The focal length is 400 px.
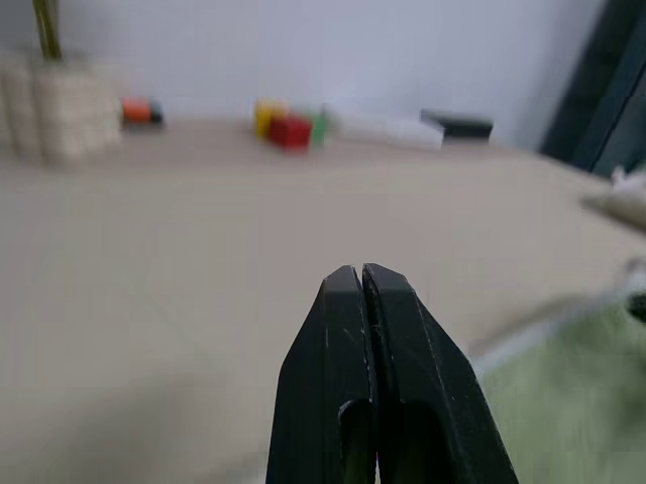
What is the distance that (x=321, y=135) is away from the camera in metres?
0.56

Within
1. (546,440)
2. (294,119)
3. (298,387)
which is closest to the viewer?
(298,387)

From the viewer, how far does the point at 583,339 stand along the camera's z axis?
0.25 metres

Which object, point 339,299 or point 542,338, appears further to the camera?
point 542,338

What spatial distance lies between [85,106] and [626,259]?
55.4 cm

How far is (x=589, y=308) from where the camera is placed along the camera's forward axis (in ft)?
0.94

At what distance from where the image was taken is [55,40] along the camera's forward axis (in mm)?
355

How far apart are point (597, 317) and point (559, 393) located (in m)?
0.10

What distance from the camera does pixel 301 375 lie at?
0.207 feet

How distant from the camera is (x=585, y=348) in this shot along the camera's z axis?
243mm

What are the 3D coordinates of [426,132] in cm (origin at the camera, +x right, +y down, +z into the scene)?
(17.5, -18.9, 67.5)

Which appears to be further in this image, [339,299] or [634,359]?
[634,359]

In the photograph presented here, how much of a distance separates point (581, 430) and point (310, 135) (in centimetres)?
44.0

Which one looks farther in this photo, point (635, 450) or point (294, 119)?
point (294, 119)

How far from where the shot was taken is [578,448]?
17.5cm

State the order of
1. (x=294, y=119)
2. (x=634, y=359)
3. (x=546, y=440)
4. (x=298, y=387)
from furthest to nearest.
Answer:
(x=294, y=119) > (x=634, y=359) > (x=546, y=440) > (x=298, y=387)

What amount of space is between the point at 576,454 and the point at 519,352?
0.209ft

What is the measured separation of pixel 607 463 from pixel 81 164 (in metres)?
0.44

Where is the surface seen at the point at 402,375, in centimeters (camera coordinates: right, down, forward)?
(1.2, 2.1, 6.1)

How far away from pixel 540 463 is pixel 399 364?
0.15 m

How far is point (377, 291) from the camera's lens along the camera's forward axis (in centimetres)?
7.8

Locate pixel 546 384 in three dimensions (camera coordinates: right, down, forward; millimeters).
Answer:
(118, 76, 208)

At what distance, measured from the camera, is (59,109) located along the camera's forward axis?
0.34 meters
